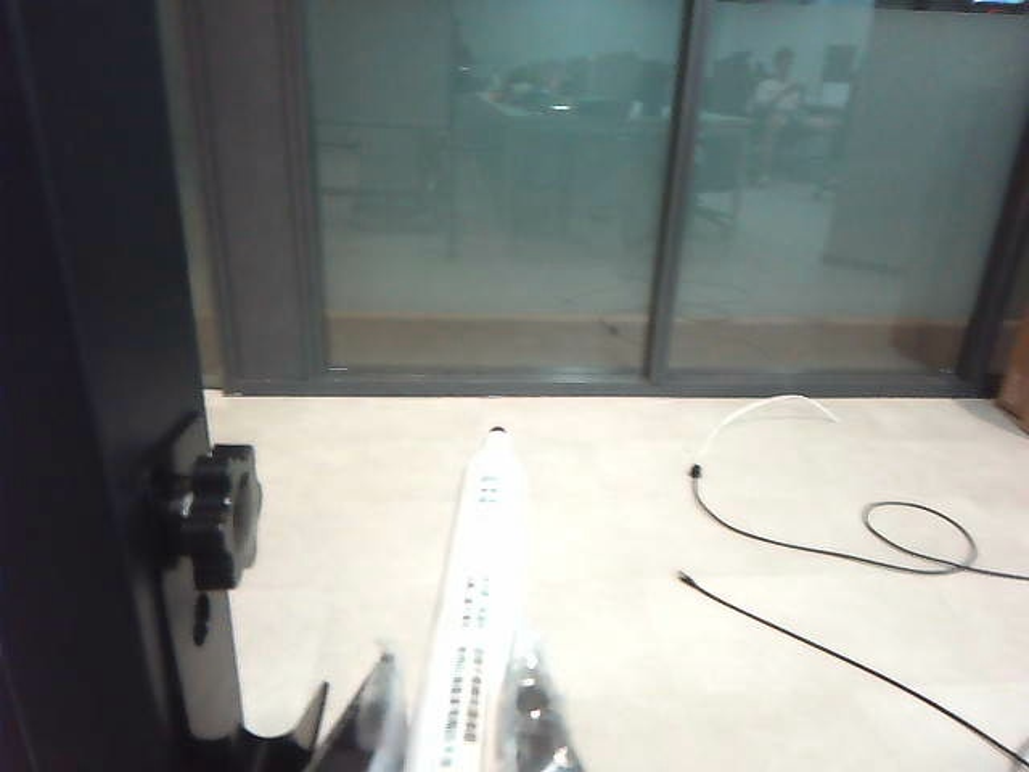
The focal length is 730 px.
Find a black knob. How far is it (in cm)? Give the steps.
Pixel: (219, 515)
Edges: (211, 589), (227, 446)
Span in pixels = √((227 − 211)² + (589 − 446)²) = 144 px
Physical span ≈ 2.2 cm
Depth = focal length × physical span ÷ span in pixels = 730 × 2.2 ÷ 144 = 11.2 cm
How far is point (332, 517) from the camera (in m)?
1.613
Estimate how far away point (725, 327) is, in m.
2.270
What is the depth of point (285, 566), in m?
1.447
